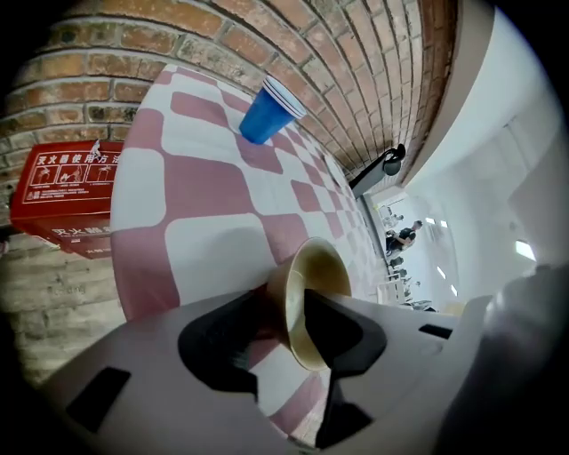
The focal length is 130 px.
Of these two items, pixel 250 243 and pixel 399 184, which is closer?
pixel 250 243

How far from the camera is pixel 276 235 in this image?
16.3cm

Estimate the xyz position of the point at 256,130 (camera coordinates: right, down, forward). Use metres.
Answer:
(-0.041, -0.139, 0.170)

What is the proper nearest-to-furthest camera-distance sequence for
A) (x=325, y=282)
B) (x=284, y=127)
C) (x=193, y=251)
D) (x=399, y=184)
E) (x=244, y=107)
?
1. (x=193, y=251)
2. (x=325, y=282)
3. (x=244, y=107)
4. (x=284, y=127)
5. (x=399, y=184)

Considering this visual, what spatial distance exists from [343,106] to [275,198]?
1.584 ft

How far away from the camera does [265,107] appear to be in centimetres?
14.1

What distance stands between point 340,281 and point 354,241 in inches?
11.83

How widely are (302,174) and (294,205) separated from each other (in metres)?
0.11

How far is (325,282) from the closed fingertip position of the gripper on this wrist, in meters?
0.06

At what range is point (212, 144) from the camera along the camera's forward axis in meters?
0.14

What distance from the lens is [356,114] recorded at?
1.351 ft

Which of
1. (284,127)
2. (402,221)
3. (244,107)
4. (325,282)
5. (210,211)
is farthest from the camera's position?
(402,221)

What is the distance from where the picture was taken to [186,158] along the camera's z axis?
108 millimetres

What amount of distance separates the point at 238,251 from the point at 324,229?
0.626ft

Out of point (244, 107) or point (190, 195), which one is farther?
point (244, 107)

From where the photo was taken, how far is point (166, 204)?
86mm

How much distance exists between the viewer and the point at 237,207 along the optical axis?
135 millimetres

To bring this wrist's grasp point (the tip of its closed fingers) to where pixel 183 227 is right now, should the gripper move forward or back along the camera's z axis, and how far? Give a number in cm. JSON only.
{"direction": "back", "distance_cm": 1.9}

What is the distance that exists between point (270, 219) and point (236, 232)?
0.05 meters

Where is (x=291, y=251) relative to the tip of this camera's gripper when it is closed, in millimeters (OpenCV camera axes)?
(0, -20, 60)

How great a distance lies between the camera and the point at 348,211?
18.90 inches

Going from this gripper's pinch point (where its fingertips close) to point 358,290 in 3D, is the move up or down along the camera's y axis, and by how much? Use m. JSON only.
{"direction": "down", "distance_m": 0.115}

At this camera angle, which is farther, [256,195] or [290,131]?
[290,131]

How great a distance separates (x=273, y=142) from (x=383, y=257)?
1410 millimetres

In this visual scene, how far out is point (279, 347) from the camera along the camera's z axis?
10.7 centimetres

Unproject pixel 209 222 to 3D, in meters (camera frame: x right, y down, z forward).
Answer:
(-0.065, -0.003, 0.108)

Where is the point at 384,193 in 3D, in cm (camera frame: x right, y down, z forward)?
(215.3, -70.4, 249.2)
